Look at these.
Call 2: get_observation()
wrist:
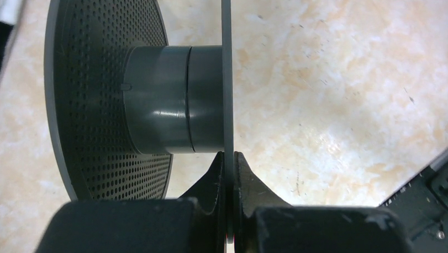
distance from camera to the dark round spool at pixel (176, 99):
143 mm
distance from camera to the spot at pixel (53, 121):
101 mm
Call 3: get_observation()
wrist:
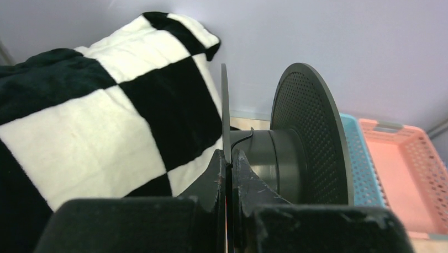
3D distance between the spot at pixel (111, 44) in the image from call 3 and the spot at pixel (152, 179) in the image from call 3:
245 mm
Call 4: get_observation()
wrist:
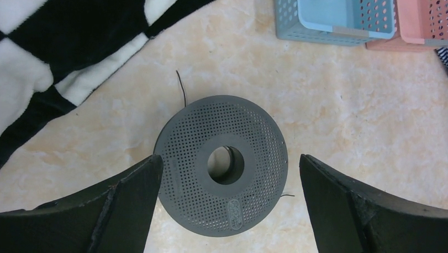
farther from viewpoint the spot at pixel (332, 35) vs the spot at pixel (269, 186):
the spot at pixel (332, 35)
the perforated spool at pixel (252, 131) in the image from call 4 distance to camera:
351 mm
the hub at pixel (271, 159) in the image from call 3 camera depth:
187 mm
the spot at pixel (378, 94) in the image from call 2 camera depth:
317 mm
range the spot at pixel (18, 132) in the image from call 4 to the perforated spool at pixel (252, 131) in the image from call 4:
308 mm
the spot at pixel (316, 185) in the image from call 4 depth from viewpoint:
116 mm
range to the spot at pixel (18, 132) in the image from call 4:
310 mm
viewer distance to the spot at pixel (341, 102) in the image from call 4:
487 mm
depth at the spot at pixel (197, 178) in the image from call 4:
325 mm
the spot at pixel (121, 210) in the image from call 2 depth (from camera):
34 mm
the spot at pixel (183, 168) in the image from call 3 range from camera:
408 mm
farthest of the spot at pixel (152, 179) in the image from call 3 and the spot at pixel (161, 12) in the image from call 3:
the spot at pixel (161, 12) in the image from call 3
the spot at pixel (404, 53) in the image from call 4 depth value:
550 mm
